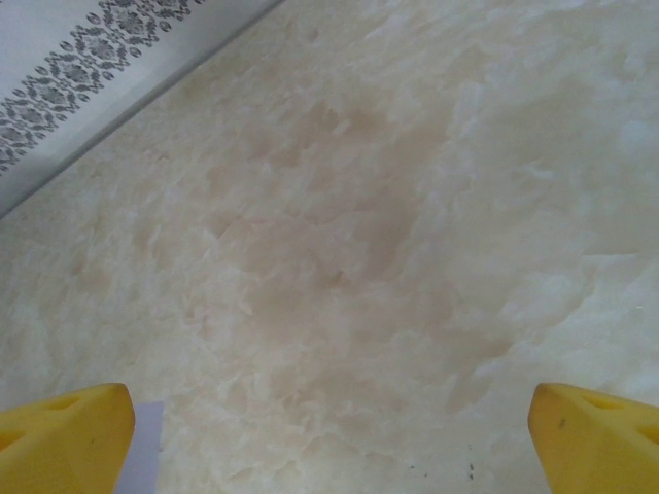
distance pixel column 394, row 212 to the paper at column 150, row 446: 11 inches
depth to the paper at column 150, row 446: 13 inches
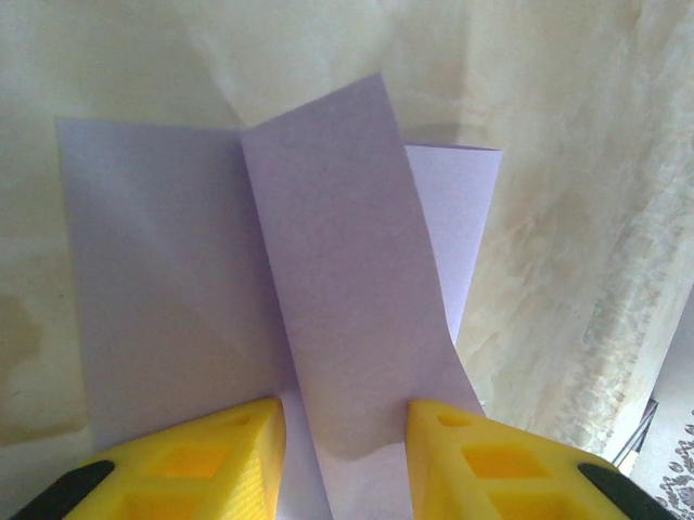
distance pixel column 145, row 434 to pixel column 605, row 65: 7 inches
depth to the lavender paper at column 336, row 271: 3 inches
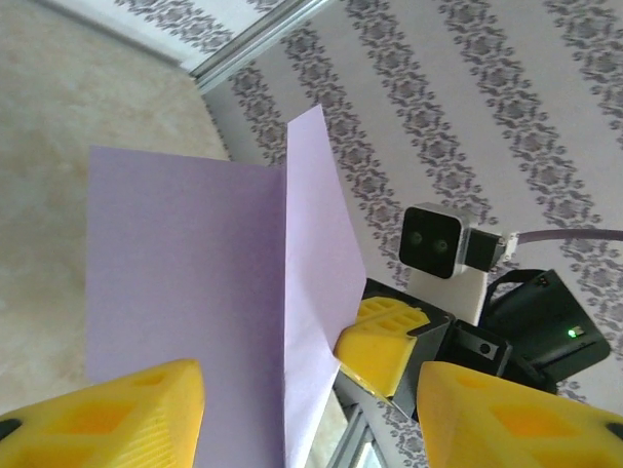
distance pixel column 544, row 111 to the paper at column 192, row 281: 26 inches
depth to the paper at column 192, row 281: 7 inches
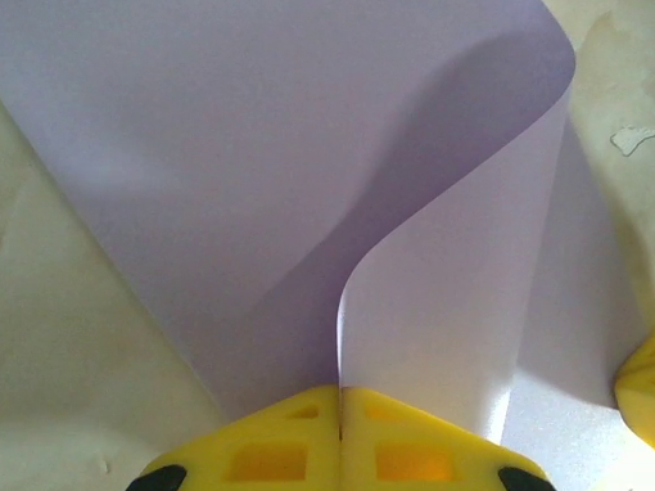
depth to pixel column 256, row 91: 3 inches
